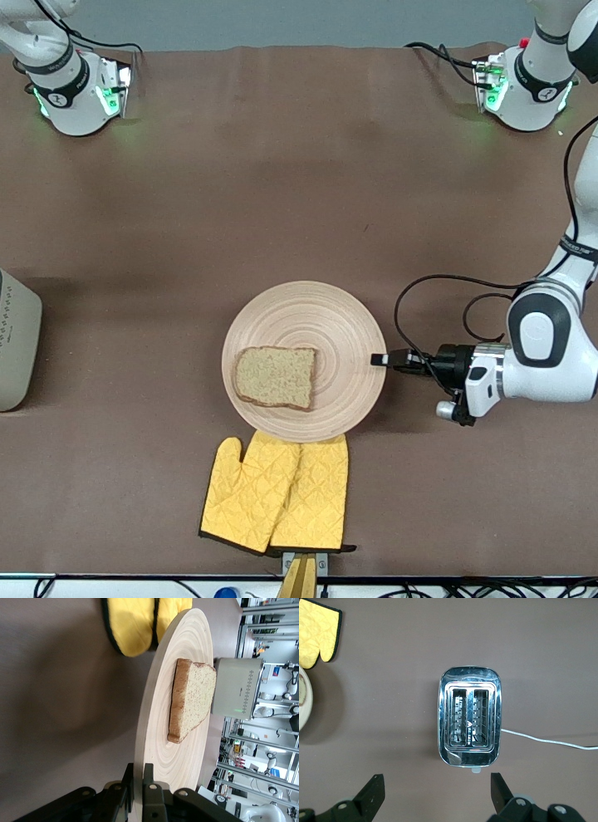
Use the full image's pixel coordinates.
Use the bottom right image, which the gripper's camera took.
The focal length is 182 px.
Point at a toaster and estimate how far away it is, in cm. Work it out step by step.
Location: (470, 714)
Endpoints: (469, 666), (469, 767)
Apparent size = 767 - 666 = 101 px
True size ≈ 24.6 cm
Distance = focal length · true size / apparent size = 182 · 24.6 / 101 = 44.3 cm
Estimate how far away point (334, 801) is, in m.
0.644
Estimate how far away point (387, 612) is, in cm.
61.6
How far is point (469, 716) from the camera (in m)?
0.439
